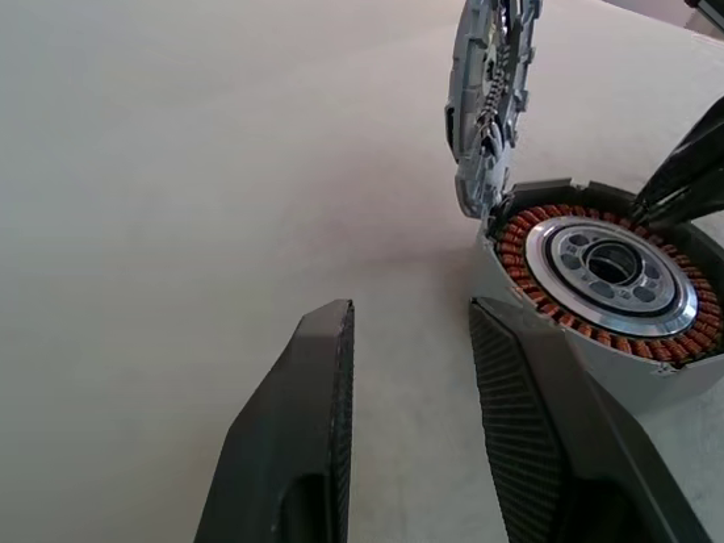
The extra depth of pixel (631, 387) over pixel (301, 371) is 0.074 m.
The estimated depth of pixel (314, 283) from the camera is 0.182 m.
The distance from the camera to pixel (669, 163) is 0.182 m.
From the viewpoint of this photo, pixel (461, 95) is 0.144 m away.
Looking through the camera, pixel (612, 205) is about 0.208 m away.
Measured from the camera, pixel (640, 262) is 0.185 m away.
